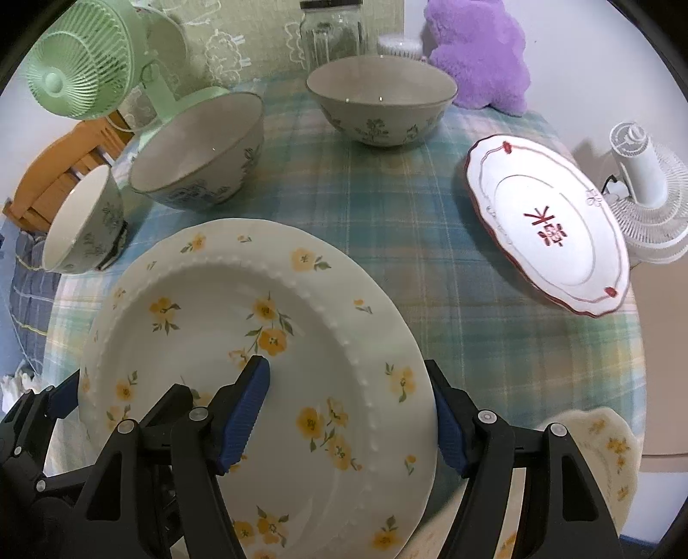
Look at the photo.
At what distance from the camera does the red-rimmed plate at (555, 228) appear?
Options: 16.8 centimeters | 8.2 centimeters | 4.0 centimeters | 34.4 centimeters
16.8 centimeters
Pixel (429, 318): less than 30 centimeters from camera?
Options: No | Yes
Yes
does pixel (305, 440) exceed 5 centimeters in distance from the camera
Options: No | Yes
Yes
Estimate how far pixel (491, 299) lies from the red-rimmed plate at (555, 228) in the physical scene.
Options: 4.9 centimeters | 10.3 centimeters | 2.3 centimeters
10.3 centimeters
